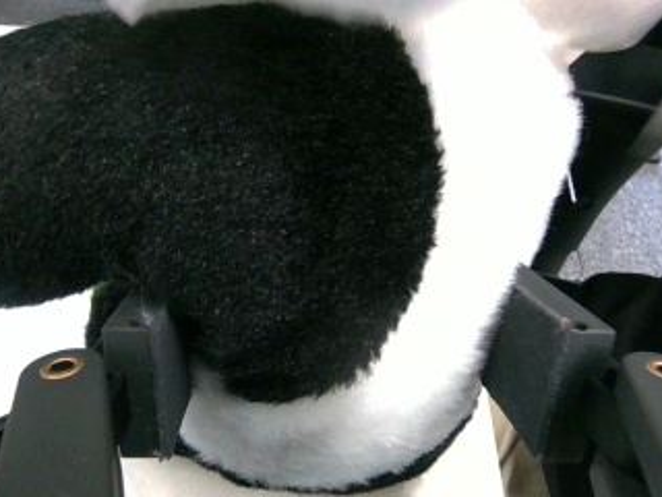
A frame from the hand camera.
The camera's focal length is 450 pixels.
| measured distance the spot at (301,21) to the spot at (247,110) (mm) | 16 |
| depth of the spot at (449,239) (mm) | 76 |
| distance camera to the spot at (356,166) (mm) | 70 |
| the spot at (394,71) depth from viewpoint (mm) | 68 |
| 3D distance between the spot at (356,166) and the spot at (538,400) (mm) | 50 |
